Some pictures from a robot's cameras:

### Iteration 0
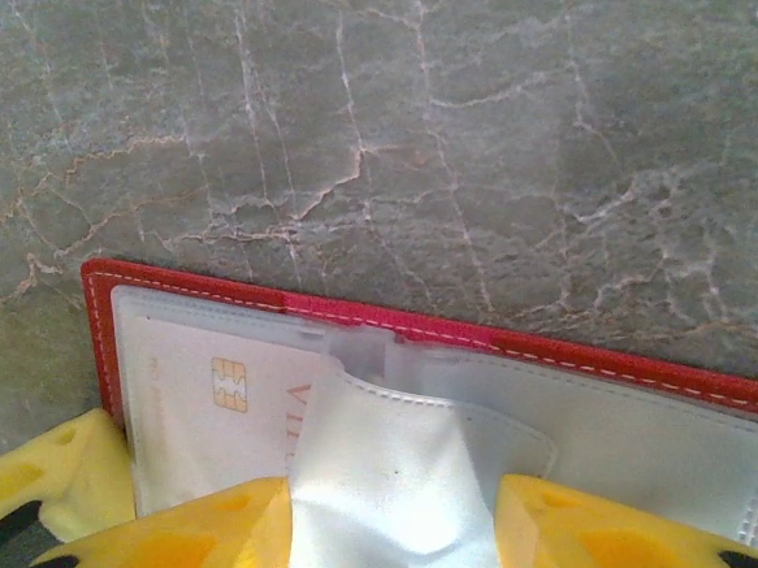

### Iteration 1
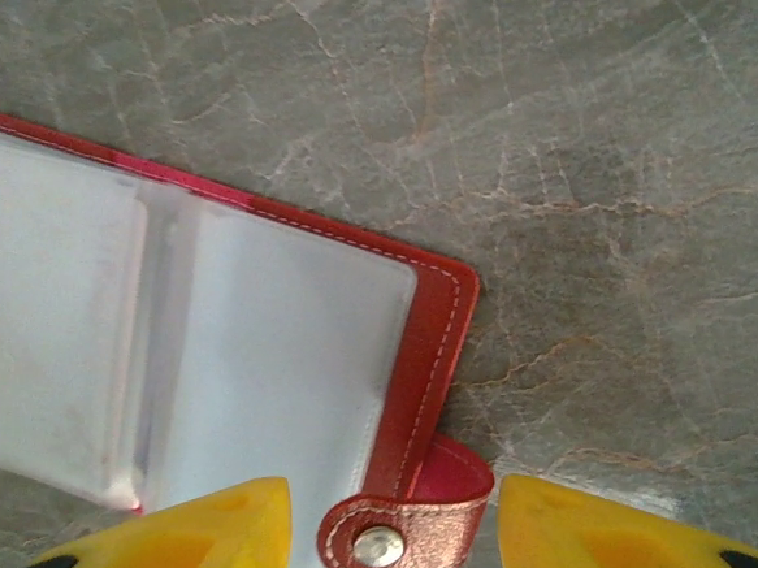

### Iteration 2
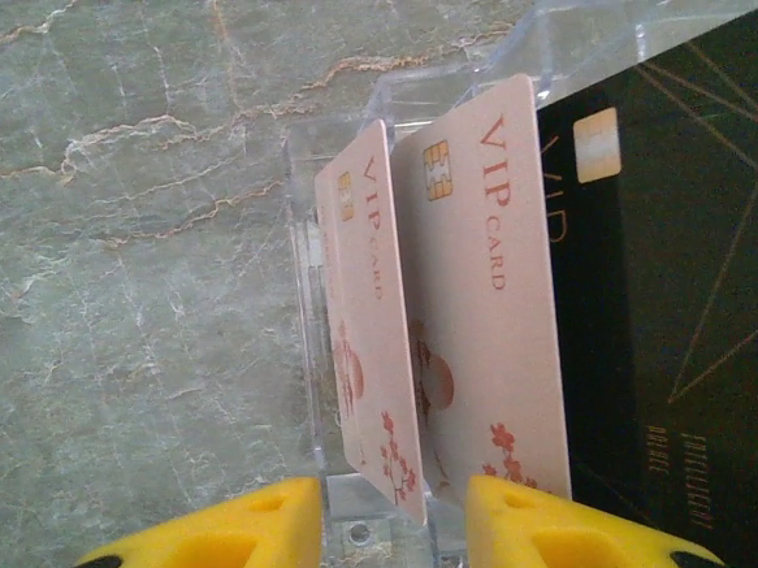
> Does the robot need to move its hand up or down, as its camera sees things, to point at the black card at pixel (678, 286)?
Up.
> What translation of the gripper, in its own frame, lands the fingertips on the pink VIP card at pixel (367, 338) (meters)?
0.006m to the left, 0.014m up and 0.035m forward.
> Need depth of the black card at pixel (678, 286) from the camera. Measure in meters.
0.067m.
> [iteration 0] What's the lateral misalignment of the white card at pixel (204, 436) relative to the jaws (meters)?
0.044m to the left.
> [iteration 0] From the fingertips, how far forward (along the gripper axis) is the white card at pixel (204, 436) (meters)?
0.025m.
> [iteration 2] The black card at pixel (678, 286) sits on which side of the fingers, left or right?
Right.
